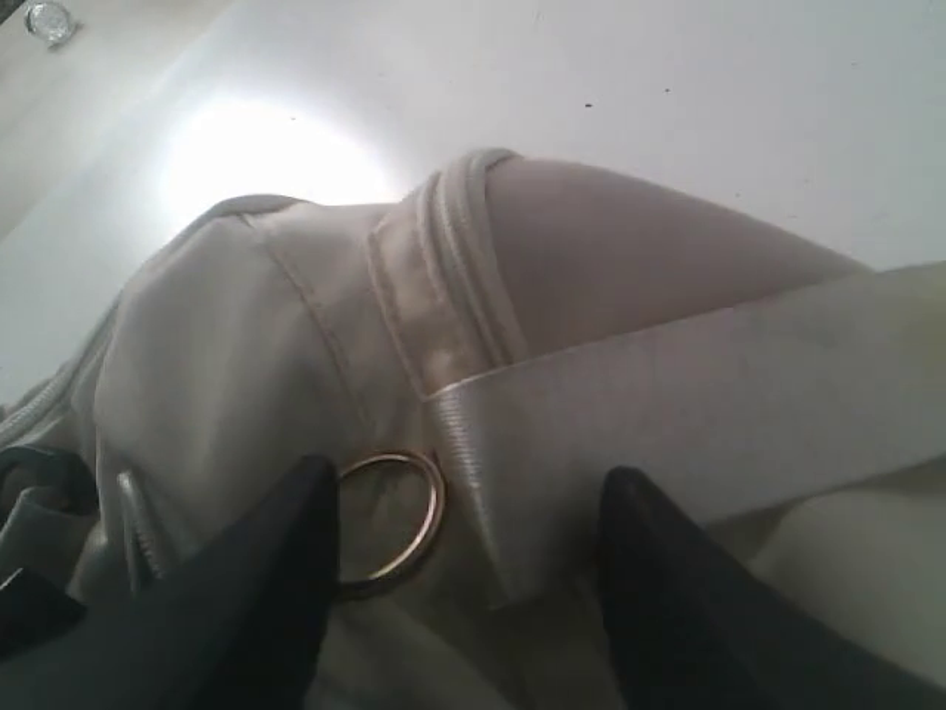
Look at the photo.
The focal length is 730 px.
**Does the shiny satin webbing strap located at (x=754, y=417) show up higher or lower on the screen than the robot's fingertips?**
Higher.

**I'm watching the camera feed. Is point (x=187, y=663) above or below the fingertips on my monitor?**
Below.

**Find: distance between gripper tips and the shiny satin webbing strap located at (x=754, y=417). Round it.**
2 inches.

